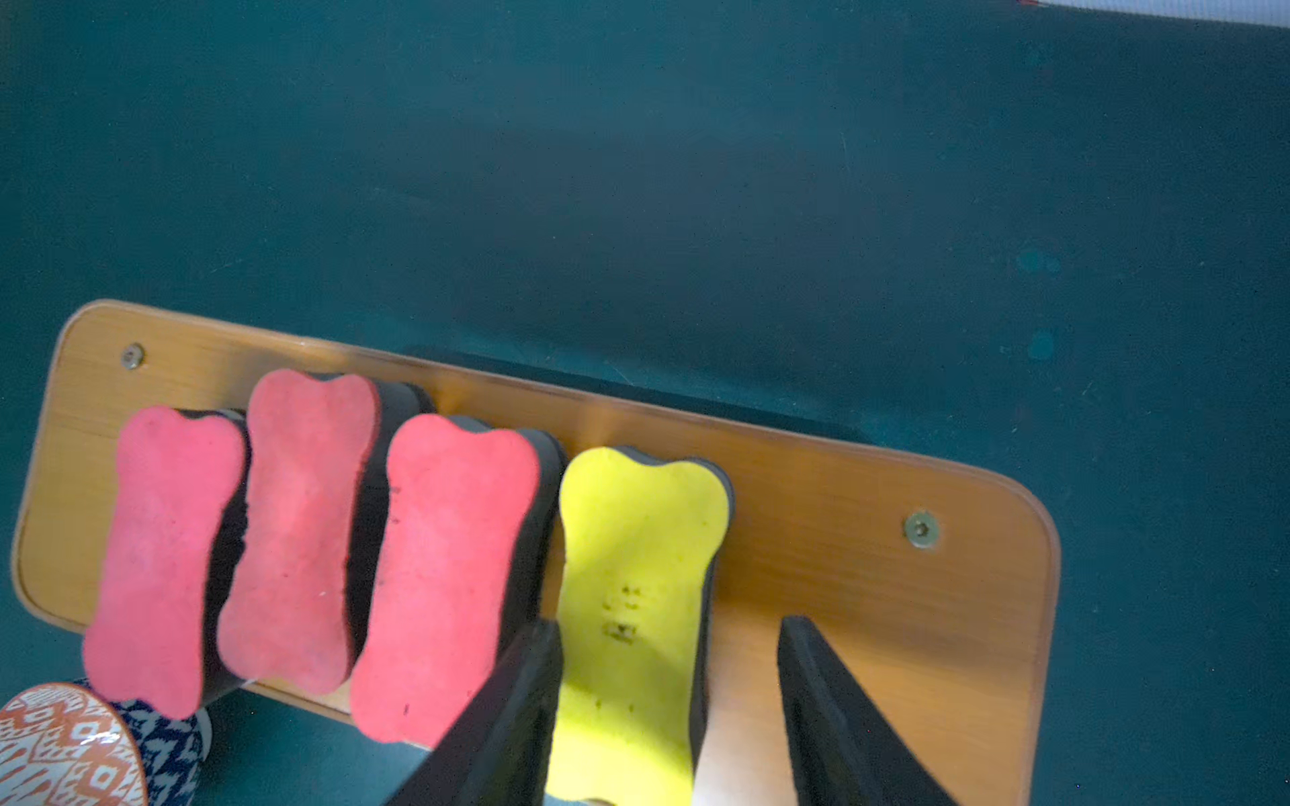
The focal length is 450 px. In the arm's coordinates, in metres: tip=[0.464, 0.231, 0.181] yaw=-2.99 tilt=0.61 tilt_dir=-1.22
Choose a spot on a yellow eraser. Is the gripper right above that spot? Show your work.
Yellow eraser: at (635, 559)
Going straight down, the gripper lands at: (677, 655)
Error right in the picture ≈ -0.009 m
Error up in the picture ≈ 0.018 m
Picture right, in the arm's axes = (cos(yaw), sin(yaw)) = (cos(-2.99), sin(-2.99)) = (-0.989, -0.151)
Picture up, in the arm's axes = (-sin(yaw), cos(yaw)) = (0.151, -0.989)
Move = error right × picture right + error up × picture up = -0.009 × (-0.989, -0.151) + 0.018 × (0.151, -0.989) = (0.012, -0.016) m
Goal = tip + move = (0.464, 0.231) + (0.012, -0.016) = (0.476, 0.215) m
Length of the move = √(0.012² + (-0.016)²) = 0.02000 m
Lined up (within 0.02 m)? 0.02000 ≥ 0.02, so no
